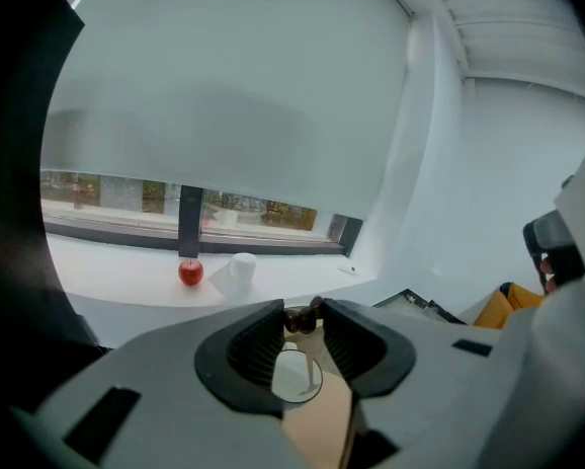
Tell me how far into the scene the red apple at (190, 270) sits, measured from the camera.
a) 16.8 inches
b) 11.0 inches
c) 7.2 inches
a)
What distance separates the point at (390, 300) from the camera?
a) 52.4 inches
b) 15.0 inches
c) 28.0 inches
a)
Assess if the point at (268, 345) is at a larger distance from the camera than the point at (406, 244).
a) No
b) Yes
a)
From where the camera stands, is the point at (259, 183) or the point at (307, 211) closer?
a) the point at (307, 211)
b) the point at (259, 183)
b)
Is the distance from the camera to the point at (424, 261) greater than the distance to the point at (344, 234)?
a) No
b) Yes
b)
